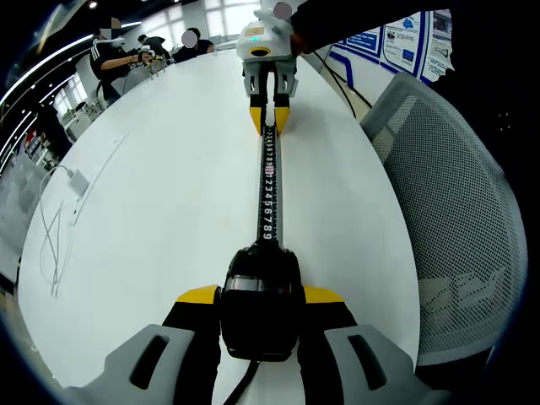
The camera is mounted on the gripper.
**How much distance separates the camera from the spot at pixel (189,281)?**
163 mm.

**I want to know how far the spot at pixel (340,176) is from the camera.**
233 mm.

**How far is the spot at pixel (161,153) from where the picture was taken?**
284 mm.

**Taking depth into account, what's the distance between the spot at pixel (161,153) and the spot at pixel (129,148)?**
132 mm.

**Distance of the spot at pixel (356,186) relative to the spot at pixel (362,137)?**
126 mm.

